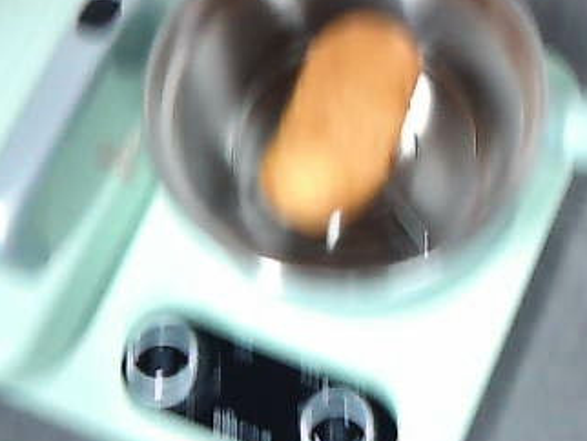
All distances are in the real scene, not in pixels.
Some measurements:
### need distance the point at (104, 312) to the point at (62, 62)
0.118 m

### Estimate the camera's range to the point at (462, 124).
0.319 m

### Compute the depth of the point at (489, 108) in camera coordinates.
0.311 m

